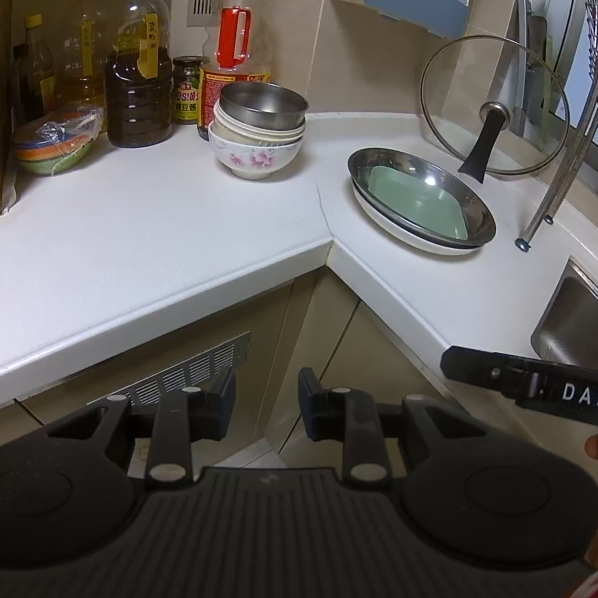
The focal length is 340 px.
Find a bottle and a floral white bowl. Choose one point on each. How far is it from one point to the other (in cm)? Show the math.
Bottle: at (138, 75), depth ≈ 40.2 cm
Floral white bowl: at (253, 163), depth ≈ 39.0 cm
Offset in the image plane ≈ 23.6 cm
Depth offset = 40.2 - 39.0 = 1.2 cm
Distance = √(offset in the image plane² + depth offset²) = √(23.6² + 1.2²) = 23.6 cm
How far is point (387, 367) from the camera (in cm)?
38.9
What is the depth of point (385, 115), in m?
0.595
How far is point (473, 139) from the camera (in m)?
0.662
